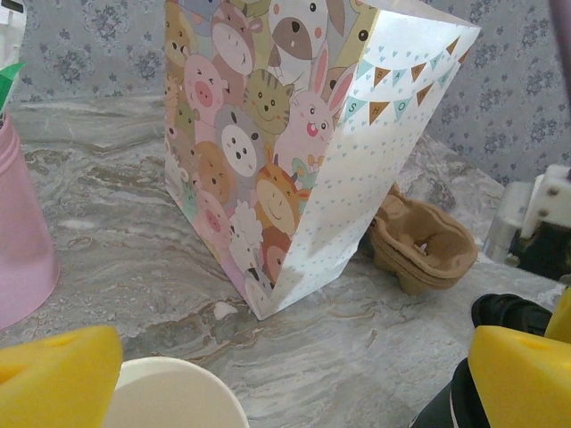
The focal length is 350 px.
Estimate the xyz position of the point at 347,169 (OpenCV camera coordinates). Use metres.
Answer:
(0.039, -0.030, 0.236)

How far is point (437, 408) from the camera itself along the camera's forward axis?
0.234 meters

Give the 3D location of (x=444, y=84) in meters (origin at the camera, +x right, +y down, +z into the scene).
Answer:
(0.109, -0.091, 0.244)

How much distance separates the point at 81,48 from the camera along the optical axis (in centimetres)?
51.3

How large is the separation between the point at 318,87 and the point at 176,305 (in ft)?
0.767

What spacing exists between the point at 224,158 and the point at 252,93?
2.95 inches

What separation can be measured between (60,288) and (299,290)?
0.215 m

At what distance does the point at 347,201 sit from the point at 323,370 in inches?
6.19

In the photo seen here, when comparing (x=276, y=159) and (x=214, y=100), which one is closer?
(x=276, y=159)

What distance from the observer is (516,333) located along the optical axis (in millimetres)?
82

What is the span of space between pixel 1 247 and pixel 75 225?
0.131 meters

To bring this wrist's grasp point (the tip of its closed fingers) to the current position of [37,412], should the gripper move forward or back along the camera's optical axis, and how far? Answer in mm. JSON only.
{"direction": "back", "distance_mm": 28}

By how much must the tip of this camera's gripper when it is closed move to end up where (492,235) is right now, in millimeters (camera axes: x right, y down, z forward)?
(86, -26, 57)

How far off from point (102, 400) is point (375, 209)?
268mm

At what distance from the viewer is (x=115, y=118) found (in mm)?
512

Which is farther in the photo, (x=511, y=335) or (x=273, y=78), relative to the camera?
(x=273, y=78)

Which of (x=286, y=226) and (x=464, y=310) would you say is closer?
(x=286, y=226)

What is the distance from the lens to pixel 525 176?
68.7cm

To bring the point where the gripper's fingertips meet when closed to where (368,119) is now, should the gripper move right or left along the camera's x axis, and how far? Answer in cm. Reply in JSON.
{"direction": "right", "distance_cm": 4.6}

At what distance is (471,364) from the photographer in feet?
0.304

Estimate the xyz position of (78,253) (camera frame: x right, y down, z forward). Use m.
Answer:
(-0.205, 0.038, 0.338)

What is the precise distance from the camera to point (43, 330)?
0.280m

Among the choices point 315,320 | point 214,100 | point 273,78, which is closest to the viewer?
point 273,78

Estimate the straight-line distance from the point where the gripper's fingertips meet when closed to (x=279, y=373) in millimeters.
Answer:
232

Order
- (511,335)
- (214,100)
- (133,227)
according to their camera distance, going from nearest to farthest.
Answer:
(511,335) < (214,100) < (133,227)

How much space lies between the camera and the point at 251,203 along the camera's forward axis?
0.957 feet

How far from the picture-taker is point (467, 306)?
1.348 feet
